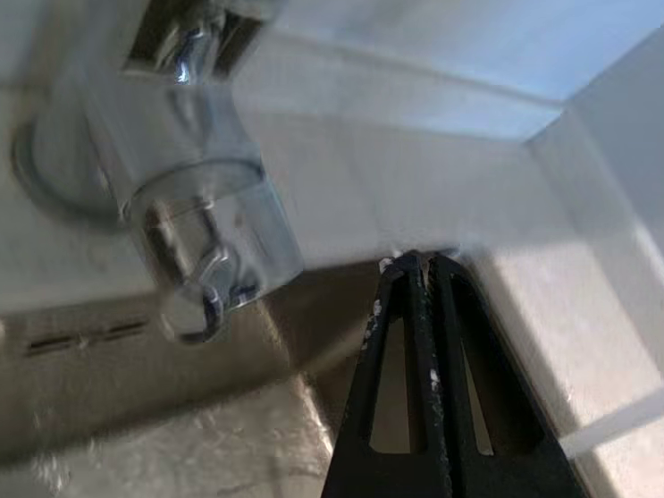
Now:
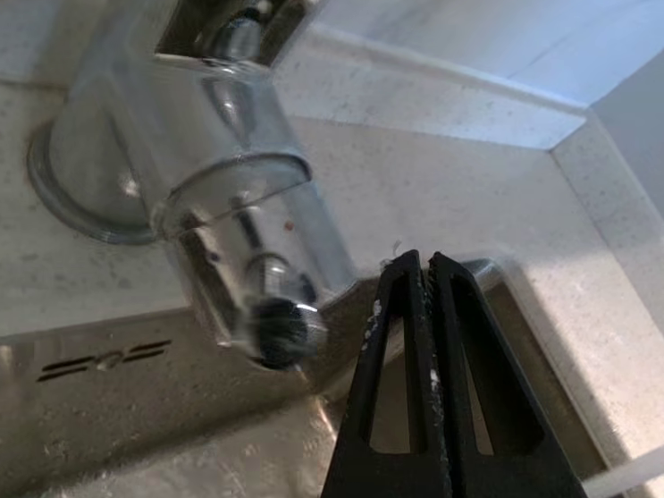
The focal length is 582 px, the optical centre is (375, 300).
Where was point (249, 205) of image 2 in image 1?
[206, 204]
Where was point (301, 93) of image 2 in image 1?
[273, 90]
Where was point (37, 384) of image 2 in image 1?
[26, 360]
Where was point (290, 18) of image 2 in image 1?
[243, 37]
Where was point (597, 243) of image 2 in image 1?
[569, 232]
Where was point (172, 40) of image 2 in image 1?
[135, 58]
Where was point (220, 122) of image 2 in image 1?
[180, 130]
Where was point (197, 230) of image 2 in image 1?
[159, 225]
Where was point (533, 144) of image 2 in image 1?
[509, 135]
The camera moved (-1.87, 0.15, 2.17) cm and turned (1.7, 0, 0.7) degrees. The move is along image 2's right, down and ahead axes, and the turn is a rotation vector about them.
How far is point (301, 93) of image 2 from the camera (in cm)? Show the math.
In image 1: (273, 90)
Lens distortion: small
Corrected for the turn = (273, 90) rotated by (-1.7, 0, -0.7) degrees = (272, 111)
Shift in x = 272 - 301 = -29 px
Pixels from centre = 272 - 375 = -103 px
Depth = (focal length * move right - pixels from centre * move ahead) / shift = (582 * (-1.87) - (-103) * 2.17) / (-29) = (-1088.34 - (-223.51)) / (-29) = -864.83 / (-29) = 29.8 cm
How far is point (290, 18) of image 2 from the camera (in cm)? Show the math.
In image 1: (243, 37)
Lens distortion: small
Corrected for the turn = (243, 37) rotated by (-1.7, 0, -0.7) degrees = (242, 59)
Shift in x = 242 - 290 = -48 px
Pixels from centre = 242 - 375 = -133 px
Depth = (focal length * move right - pixels from centre * move ahead) / shift = (582 * (-1.87) - (-133) * 2.17) / (-48) = (-1088.34 - (-288.61)) / (-48) = -799.73 / (-48) = 16.7 cm
